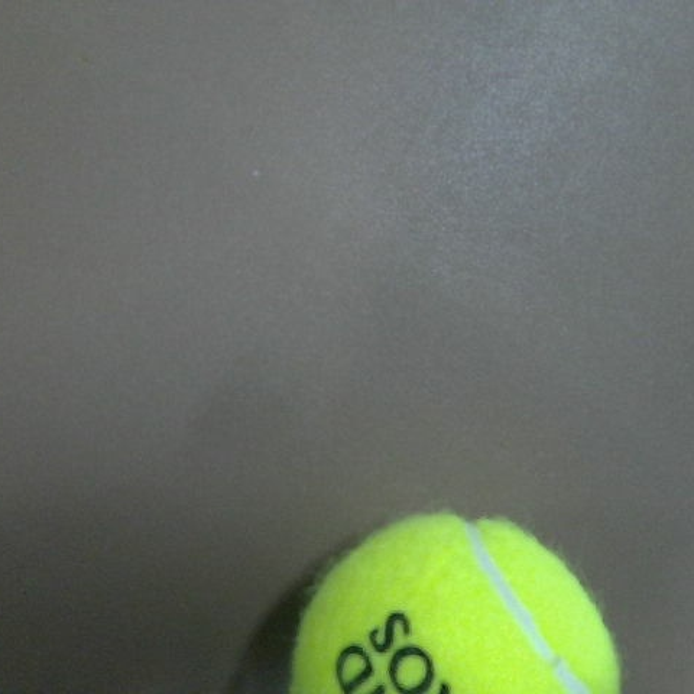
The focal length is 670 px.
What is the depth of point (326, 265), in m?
0.173
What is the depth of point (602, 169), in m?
0.185
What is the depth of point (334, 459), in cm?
17.3
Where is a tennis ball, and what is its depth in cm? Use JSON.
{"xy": [446, 603], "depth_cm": 12.3}
